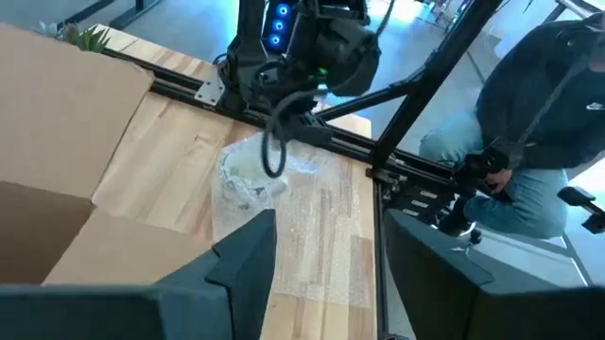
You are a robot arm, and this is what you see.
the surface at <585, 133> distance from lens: 1.091m
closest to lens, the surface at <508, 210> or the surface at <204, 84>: the surface at <204, 84>
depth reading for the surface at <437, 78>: 0.573m
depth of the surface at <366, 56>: 0.332m
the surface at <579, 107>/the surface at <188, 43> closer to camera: the surface at <579, 107>
